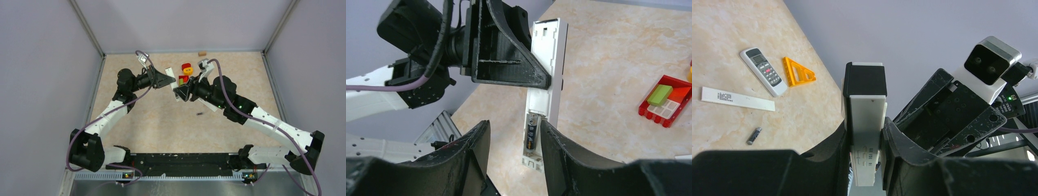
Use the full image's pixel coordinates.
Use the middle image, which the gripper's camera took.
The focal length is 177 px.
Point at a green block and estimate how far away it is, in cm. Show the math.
Pixel: (660, 95)
Endpoints: (652, 105), (667, 85)
Span in the image = sqrt((667 - 652)**2 + (105 - 85)**2) = 25 px
Actual span ~ 5.4 cm
Distance from the camera = focal length * actual span / span in the image = 177 * 5.4 / 25 = 38.2 cm
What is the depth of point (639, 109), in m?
0.39
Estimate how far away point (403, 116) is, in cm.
67.4
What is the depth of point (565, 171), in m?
0.07
